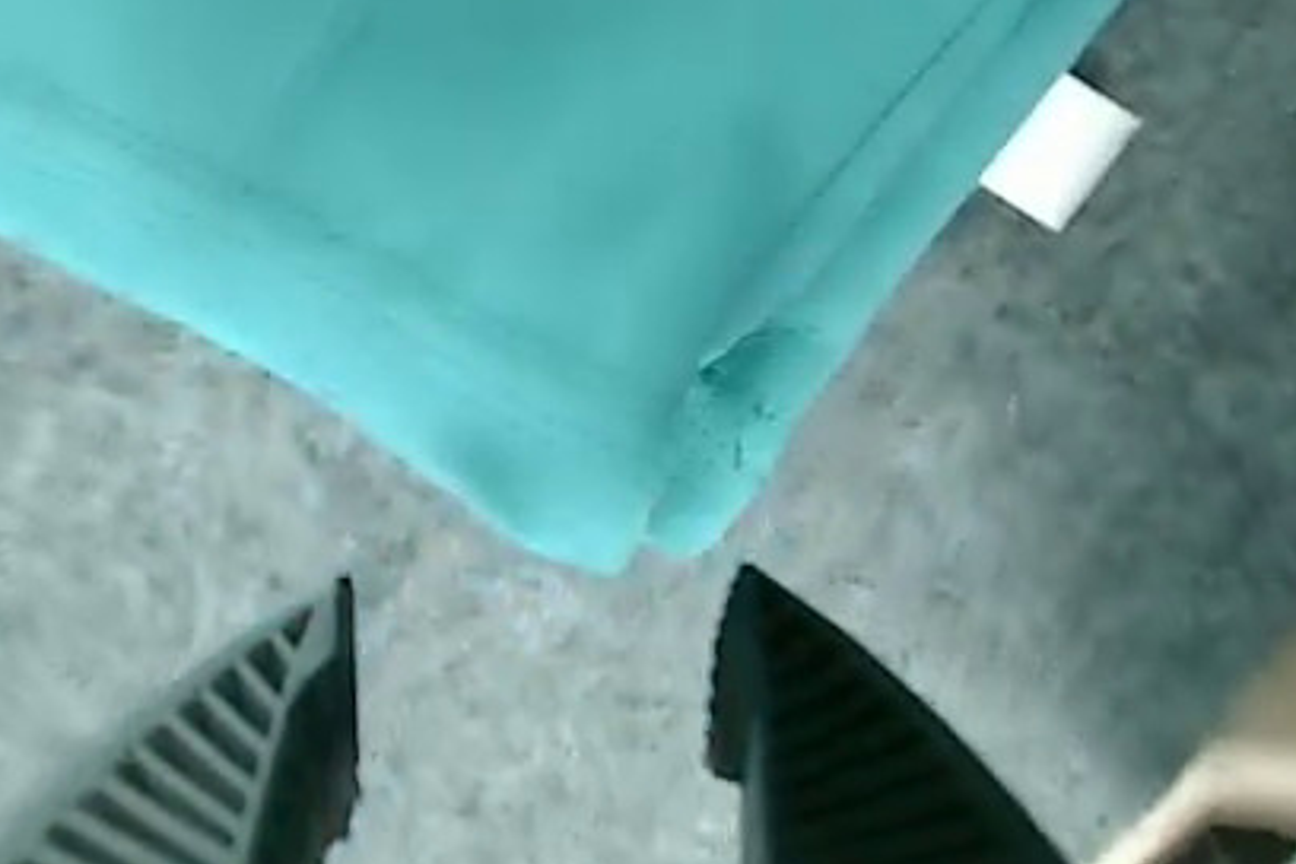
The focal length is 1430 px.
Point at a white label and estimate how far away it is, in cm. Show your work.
Location: (1053, 144)
Edge pixels: (1022, 124), (1099, 180)
Apparent size = √((1099 - 1022)² + (180 - 124)²) = 95 px
Real size ≈ 1.0 cm
Depth = focal length · real size / apparent size = 1430 · 1.0 / 95 = 15.1 cm
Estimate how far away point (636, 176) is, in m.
0.133
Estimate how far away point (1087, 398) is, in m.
0.157
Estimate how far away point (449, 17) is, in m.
0.130
